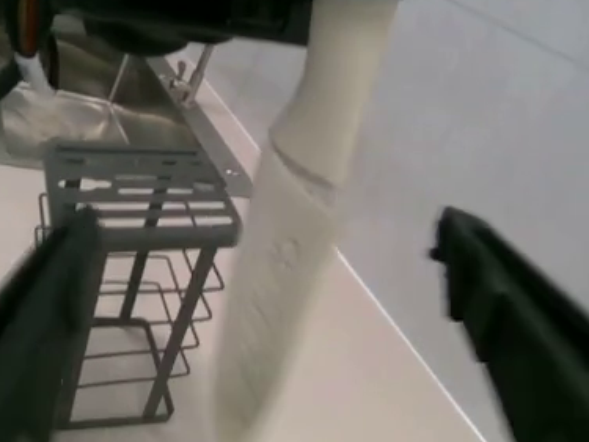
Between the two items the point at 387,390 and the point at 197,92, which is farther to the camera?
the point at 197,92

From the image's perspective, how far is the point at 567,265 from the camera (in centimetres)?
53.3

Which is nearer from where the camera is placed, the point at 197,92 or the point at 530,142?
the point at 530,142

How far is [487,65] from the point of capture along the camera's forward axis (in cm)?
62.3

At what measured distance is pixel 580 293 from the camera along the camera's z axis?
521mm

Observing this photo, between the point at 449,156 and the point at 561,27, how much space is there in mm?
177

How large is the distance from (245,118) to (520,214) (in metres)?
0.565

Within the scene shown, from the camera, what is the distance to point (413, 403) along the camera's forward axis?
0.593 meters

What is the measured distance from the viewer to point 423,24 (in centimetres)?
71.3

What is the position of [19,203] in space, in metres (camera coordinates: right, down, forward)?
(-0.309, -0.020, 0.542)

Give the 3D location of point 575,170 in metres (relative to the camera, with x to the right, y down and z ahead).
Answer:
(0.270, -0.048, 0.532)

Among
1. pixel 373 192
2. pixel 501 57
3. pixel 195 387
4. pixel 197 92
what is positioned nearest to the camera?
pixel 195 387

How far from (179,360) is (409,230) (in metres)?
0.360

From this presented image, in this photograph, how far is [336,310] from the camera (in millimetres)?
667

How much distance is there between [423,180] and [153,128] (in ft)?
1.783

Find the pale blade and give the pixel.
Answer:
[283, 266]

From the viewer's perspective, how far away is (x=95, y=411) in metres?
0.420

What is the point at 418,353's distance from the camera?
26.66 inches
